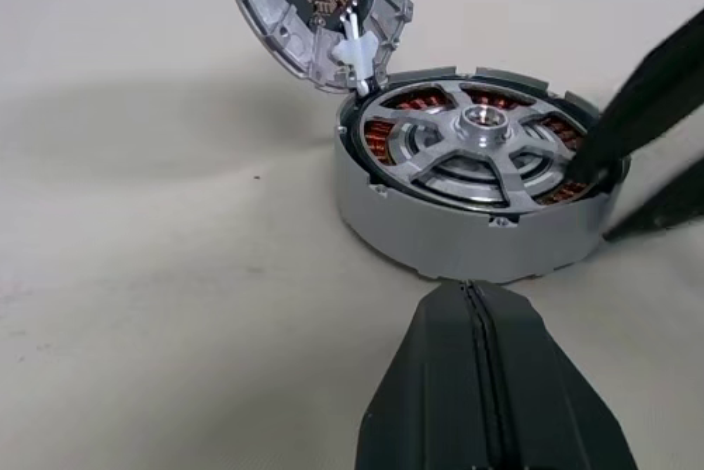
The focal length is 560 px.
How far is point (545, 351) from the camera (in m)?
0.072
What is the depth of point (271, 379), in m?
0.132
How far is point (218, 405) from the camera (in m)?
0.126
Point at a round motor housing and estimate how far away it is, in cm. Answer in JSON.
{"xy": [451, 159], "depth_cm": 17.0}
